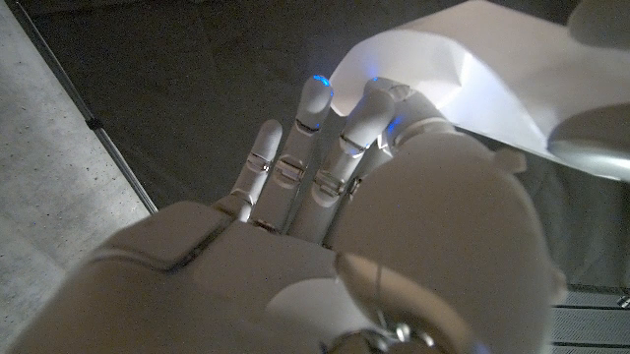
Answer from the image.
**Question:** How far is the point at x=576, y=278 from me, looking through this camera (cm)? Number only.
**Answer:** 70.3

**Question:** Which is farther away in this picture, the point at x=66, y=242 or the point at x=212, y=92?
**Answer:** point at x=66, y=242

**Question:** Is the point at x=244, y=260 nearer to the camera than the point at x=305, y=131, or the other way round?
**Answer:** point at x=244, y=260

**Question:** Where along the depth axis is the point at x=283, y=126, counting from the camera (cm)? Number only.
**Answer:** 52.1

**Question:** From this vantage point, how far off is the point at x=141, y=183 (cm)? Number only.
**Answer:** 67.2

